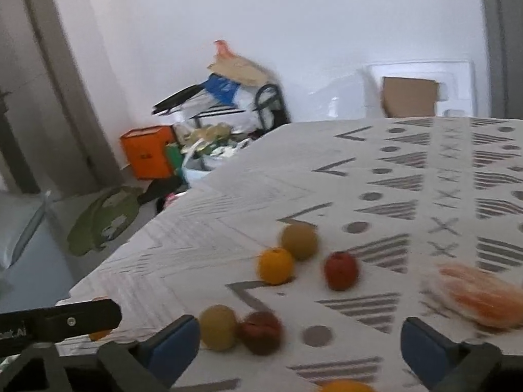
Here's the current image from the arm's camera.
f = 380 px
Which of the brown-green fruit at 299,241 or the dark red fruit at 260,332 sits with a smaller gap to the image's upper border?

the brown-green fruit

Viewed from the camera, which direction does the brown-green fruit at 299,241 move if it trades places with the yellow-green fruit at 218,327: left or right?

left

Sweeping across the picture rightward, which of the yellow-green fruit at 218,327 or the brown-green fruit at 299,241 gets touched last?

the brown-green fruit

